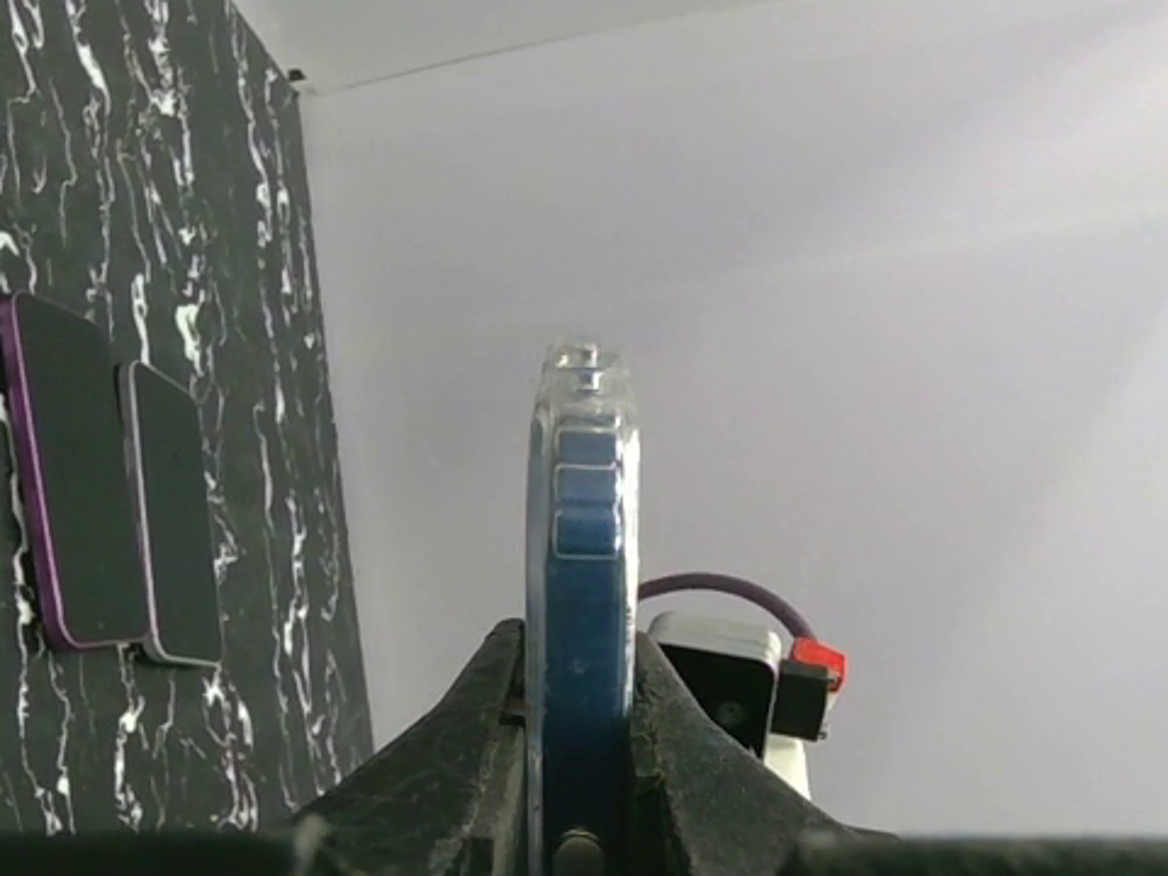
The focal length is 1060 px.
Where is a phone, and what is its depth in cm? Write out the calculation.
Position in the image: (164, 446)
Edge pixels: (159, 373), (184, 661)
Apparent span = √((184 − 159)² + (661 − 373)²) = 289 px
Real span ≈ 14.7 cm
Distance = focal length × real span ÷ apparent span = 1060 × 14.7 ÷ 289 = 53.9 cm
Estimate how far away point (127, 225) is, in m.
0.535
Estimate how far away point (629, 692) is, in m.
0.108
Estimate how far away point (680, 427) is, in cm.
83.0
